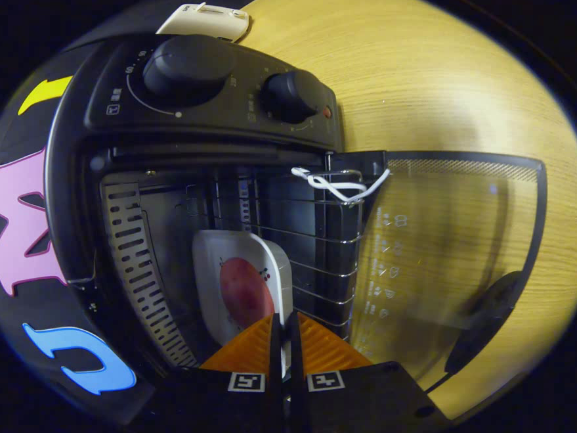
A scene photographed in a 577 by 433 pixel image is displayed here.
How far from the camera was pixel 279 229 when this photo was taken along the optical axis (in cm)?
21.5

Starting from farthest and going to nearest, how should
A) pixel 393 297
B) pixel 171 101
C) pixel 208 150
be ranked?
1. pixel 393 297
2. pixel 208 150
3. pixel 171 101

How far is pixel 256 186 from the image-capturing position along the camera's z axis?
0.227 m

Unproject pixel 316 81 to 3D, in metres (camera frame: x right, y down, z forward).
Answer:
(0.017, -0.095, 0.106)

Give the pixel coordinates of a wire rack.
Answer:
(320, 246)

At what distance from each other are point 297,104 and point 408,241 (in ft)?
0.459

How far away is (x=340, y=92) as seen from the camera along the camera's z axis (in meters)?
0.164

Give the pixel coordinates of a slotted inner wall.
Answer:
[136, 273]

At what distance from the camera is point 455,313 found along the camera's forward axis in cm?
12.8

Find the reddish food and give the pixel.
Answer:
(245, 292)

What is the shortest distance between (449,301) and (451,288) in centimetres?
1.5

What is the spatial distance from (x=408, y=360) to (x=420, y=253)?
149mm

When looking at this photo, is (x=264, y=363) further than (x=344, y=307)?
No

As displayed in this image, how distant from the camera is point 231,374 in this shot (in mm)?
58

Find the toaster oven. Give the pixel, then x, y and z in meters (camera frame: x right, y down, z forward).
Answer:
(202, 115), at (-0.035, -0.048, 0.074)

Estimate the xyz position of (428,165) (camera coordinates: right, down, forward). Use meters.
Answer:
(0.106, -0.046, 0.135)

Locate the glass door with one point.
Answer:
[451,259]

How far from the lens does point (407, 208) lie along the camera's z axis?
151mm

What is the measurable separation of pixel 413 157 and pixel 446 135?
0.038 meters

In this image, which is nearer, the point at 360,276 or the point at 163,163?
the point at 163,163

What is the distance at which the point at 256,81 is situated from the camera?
89mm

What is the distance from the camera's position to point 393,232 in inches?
6.33

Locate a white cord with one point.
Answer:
[340, 188]
